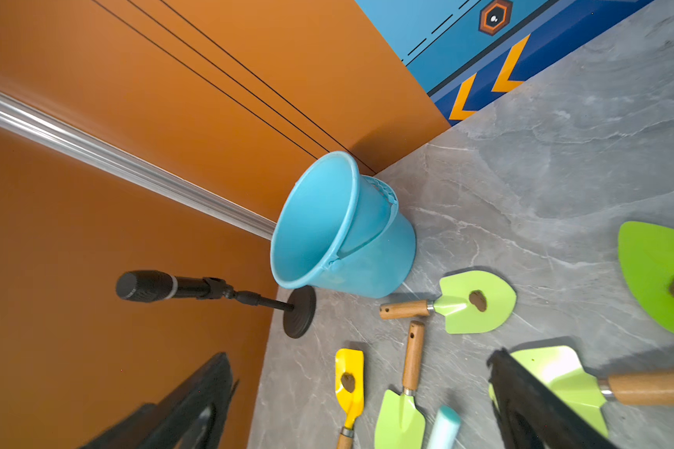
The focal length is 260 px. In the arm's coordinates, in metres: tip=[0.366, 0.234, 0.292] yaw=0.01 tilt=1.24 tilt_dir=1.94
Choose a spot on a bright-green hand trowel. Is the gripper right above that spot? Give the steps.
Bright-green hand trowel: pixel (669, 261)
Going straight down, the gripper lands at: (568, 401)
Error right in the image ≈ 0.118 m
Error up in the image ≈ 0.097 m
Image right, in the arm's axes = (cos(yaw), sin(yaw)) = (cos(0.01), sin(0.01)) = (1.000, 0.010)
Image up, in the arm's axes = (-sin(yaw), cos(yaw)) = (-0.010, 1.000)
Move = error right · image right + error up · image up = 0.118 · (1.000, 0.010) + 0.097 · (-0.010, 1.000) = (0.117, 0.098) m
Target = tip + move = (0.366, 0.234) + (0.117, 0.098) = (0.483, 0.332) m
Distance to move = √(0.117² + 0.098²) = 0.153 m
Lined up (within 0.02 m)? 0.153 ≥ 0.02, so no
